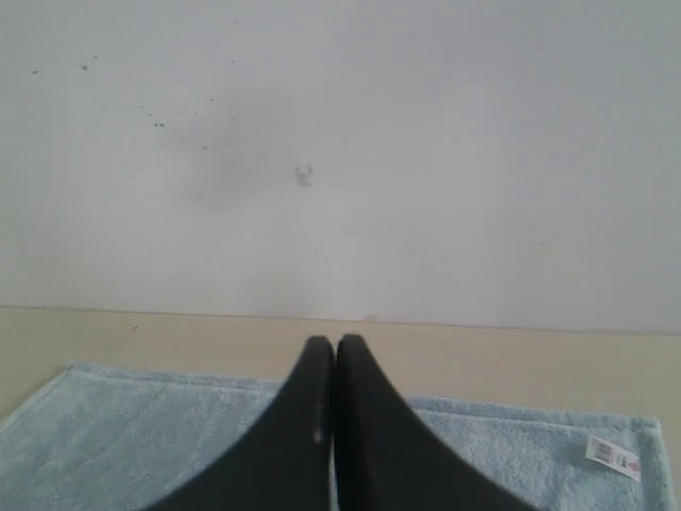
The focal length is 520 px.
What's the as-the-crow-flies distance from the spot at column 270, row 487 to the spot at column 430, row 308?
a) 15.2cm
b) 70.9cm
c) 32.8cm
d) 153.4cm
b) 70.9cm
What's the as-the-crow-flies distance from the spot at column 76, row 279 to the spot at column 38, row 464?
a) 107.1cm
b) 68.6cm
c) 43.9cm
c) 43.9cm
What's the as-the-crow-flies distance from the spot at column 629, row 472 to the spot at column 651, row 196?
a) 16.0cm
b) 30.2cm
b) 30.2cm
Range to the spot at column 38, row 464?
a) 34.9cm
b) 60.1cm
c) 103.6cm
b) 60.1cm
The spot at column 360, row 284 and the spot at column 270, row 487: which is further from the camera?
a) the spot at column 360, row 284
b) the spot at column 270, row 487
a) the spot at column 360, row 284
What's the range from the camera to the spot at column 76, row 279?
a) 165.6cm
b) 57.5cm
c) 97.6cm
c) 97.6cm
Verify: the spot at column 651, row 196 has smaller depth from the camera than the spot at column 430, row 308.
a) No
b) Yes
b) Yes
